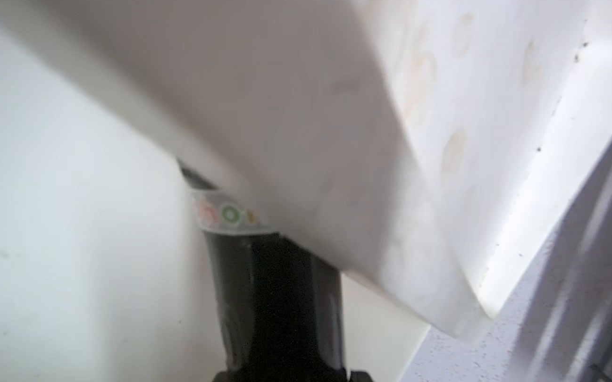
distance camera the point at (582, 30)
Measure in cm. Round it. Roughly 19 cm.
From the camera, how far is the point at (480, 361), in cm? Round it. It's 51 cm away.
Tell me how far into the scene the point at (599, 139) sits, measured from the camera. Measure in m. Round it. 0.19 m.
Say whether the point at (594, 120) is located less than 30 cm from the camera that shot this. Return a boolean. true
